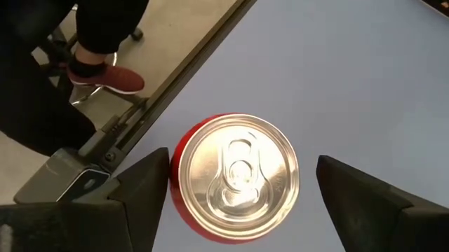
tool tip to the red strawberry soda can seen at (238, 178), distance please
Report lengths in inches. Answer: I estimate 0.5 in.
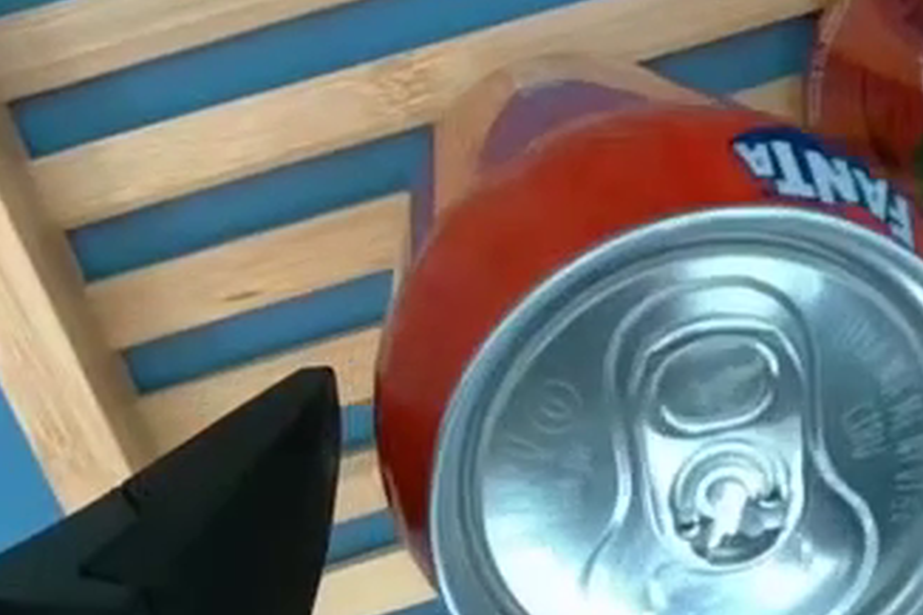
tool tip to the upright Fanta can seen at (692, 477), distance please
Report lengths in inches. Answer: I estimate 1.0 in.
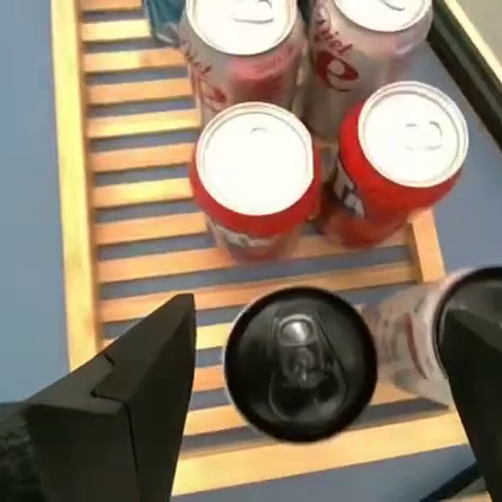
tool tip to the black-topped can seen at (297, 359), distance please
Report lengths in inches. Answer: I estimate 2.1 in.
